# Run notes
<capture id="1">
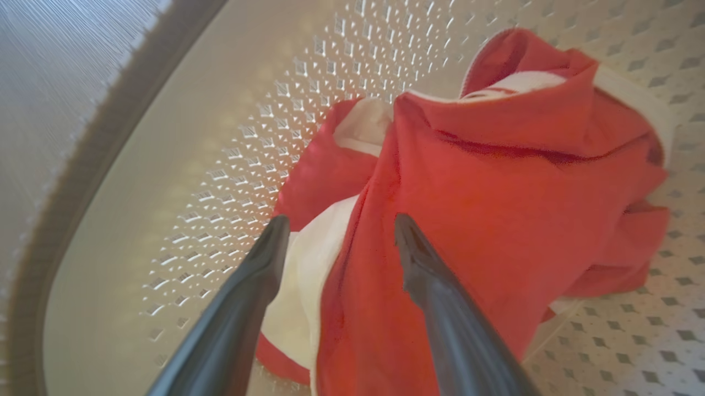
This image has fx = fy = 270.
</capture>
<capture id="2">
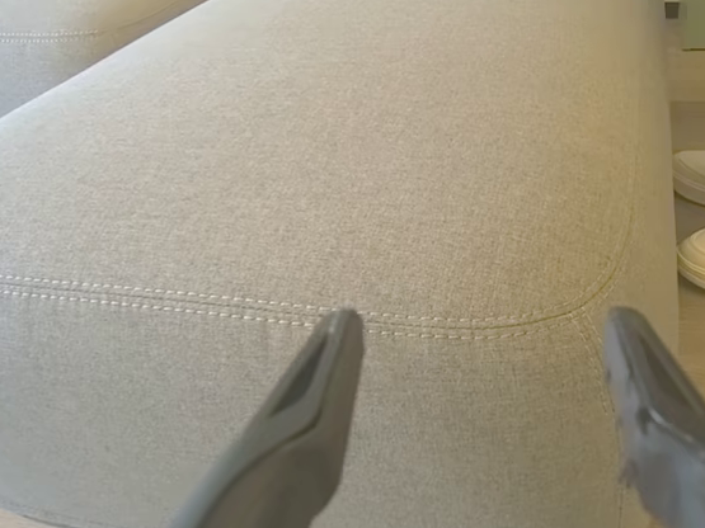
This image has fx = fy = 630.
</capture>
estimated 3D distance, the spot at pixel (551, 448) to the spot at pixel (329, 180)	19 centimetres
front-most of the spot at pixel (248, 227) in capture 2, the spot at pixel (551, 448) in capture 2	The spot at pixel (551, 448) in capture 2
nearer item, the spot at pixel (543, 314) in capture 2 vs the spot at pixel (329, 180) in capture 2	The spot at pixel (543, 314) in capture 2
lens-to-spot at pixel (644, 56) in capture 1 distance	19 centimetres
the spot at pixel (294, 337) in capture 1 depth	16 centimetres
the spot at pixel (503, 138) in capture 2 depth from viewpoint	38 centimetres
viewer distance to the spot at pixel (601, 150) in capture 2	38 centimetres
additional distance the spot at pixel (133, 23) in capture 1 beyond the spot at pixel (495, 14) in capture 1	8 centimetres
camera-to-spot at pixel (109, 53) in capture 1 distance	31 centimetres
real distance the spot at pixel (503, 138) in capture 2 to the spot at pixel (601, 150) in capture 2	6 centimetres
